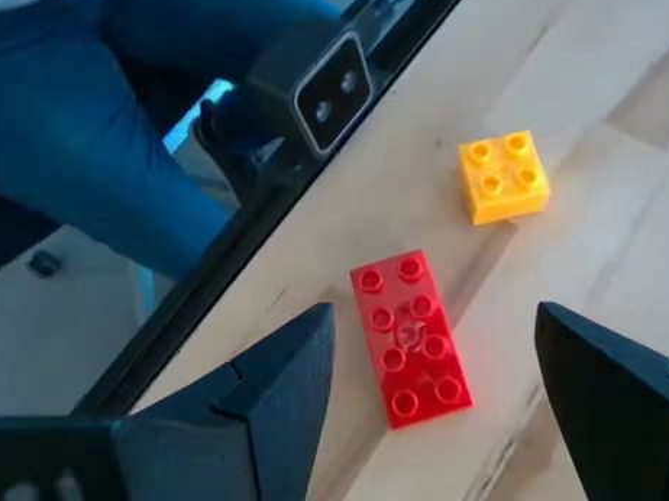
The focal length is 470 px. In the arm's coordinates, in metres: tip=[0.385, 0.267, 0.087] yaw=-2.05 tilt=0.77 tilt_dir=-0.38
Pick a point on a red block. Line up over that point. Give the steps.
Red block: pixel (411, 339)
Spot straight below the gripper: (444, 368)
Offset right in the image ~ -0.011 m
Offset up in the image ~ 0.011 m
Image right, in the arm's axes = (cos(yaw), sin(yaw)) = (cos(-2.05), sin(-2.05)) = (-0.461, -0.887)
Image up, in the arm's axes = (-sin(yaw), cos(yaw)) = (0.887, -0.461)
Move = offset right * image right + offset up * image up = -0.011 * (-0.461, -0.887) + 0.011 * (0.887, -0.461) = (0.015, 0.005) m
New position = tip + move = (0.385, 0.267) + (0.015, 0.005) = (0.400, 0.272) m
Distance to move = sqrt(0.015**2 + 0.005**2) = 0.016 m
Lined up before the move (within 0.02 m)? 0.016 < 0.02, so yes
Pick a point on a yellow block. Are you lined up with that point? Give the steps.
Yellow block: pixel (503, 178)
Spot straight below the gripper: (444, 368)
Offset right in the image ~ 0.027 m
Offset up in the image ~ 0.077 m
Image right, in the arm's axes = (cos(yaw), sin(yaw)) = (cos(-2.05), sin(-2.05)) = (-0.461, -0.887)
Image up, in the arm's axes = (-sin(yaw), cos(yaw)) = (0.887, -0.461)
Move = offset right * image right + offset up * image up = 0.027 * (-0.461, -0.887) + 0.077 * (0.887, -0.461) = (0.056, -0.059) m
New position = tip + move = (0.385, 0.267) + (0.056, -0.059) = (0.441, 0.208) m
Distance to move = sqrt(0.056**2 + (-0.059)**2) = 0.081 m
Lined up (within 0.02 m)? 0.081 >= 0.02, so no
